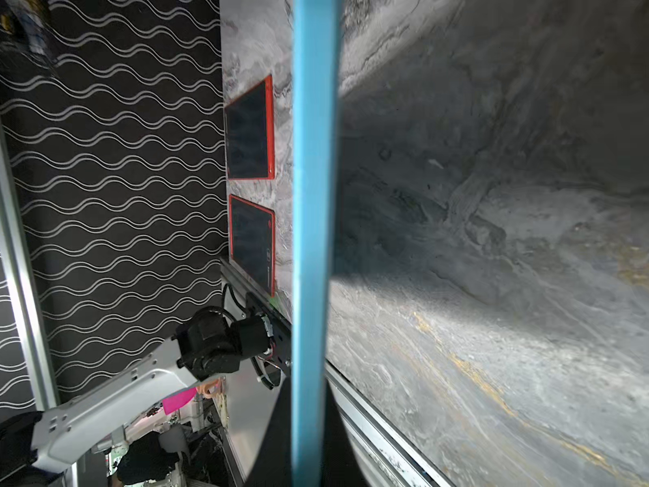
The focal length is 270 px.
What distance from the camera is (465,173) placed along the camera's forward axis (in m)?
0.201

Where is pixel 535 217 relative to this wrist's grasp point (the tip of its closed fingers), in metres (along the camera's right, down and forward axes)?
(0.132, -0.064, 0.077)

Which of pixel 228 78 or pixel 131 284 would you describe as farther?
pixel 131 284

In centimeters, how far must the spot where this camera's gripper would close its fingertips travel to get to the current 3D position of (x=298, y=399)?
4.7

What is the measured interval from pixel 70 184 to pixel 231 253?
33.7 centimetres

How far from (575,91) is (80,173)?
72.2 cm

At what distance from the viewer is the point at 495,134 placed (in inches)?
7.24

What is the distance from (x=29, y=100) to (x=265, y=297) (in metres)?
0.536

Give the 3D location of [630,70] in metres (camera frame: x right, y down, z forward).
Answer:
(0.144, -0.076, 0.136)

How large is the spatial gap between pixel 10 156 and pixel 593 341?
791mm

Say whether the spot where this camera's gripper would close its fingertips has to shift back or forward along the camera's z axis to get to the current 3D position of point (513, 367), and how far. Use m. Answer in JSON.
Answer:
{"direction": "forward", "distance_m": 0.095}

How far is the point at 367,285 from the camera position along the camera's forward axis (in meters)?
0.293

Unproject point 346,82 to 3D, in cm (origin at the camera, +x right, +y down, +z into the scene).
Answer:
(2.2, -15.7, 28.5)

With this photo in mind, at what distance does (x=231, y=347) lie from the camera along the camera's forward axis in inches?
16.98

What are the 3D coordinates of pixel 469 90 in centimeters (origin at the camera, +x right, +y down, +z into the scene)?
(9.9, -9.8, 19.3)

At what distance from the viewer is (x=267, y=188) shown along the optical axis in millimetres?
464

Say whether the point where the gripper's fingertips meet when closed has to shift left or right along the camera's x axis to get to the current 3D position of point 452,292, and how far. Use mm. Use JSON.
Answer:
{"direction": "right", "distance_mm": 104}

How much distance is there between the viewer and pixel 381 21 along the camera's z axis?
0.242m

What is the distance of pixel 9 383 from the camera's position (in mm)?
519

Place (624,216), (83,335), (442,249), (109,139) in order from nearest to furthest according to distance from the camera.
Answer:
(624,216) → (442,249) → (109,139) → (83,335)

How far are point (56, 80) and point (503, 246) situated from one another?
2.387 feet

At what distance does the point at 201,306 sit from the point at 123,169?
362 mm

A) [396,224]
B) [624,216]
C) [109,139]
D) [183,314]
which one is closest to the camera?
[624,216]

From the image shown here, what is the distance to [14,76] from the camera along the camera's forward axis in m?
0.435

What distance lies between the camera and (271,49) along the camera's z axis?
0.403 meters

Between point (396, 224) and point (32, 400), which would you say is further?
point (32, 400)

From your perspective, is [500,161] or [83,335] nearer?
[500,161]
